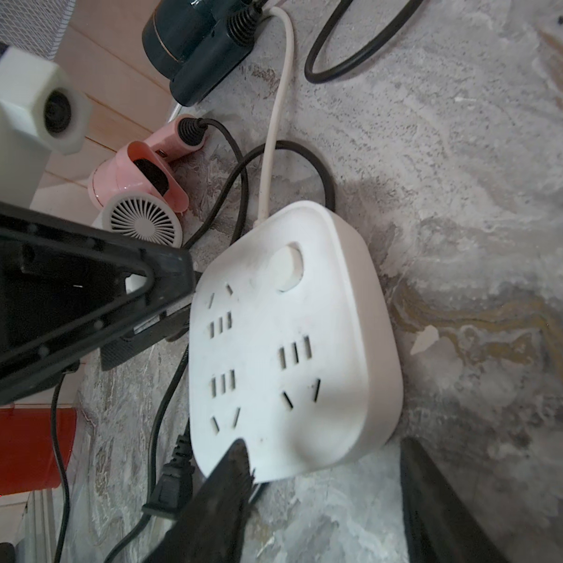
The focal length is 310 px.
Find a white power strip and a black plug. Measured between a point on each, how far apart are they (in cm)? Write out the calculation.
White power strip: pixel (293, 368), depth ≈ 11.0 cm
Black plug: pixel (171, 495), depth ≈ 18.1 cm
Offset in the image plane ≈ 11.6 cm
Depth offset = 18.1 − 11.0 = 7.1 cm
Straight-line distance = √(offset in the image plane² + depth offset²) = √(11.6² + 7.1²) = 13.6 cm
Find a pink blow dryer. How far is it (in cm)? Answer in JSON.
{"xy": [136, 171], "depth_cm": 28.1}
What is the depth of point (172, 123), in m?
0.31
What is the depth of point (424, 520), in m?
0.07
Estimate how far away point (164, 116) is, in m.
0.53
